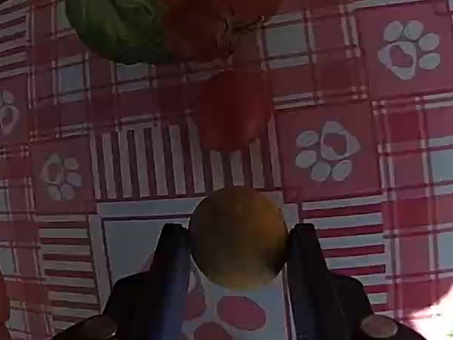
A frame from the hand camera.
Input: Width across the kiwi at x=236, y=229, please. In mm, please.
Output: around 24 millimetres
Input: For this image, determine the depth of the kiwi at x=236, y=229. In mm, please.
Output: around 109 millimetres
